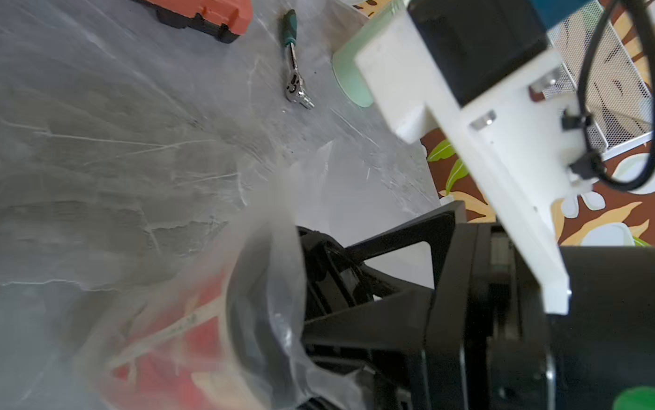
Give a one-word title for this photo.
Gripping
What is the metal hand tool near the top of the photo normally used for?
turning nuts and bolts
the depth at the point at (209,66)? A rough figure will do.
About 39 centimetres
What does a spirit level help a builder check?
whether a surface is level
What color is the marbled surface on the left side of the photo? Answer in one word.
Gray
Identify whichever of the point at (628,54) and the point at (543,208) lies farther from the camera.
The point at (628,54)
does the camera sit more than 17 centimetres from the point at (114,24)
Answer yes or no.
Yes
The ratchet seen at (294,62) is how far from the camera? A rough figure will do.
About 47 centimetres
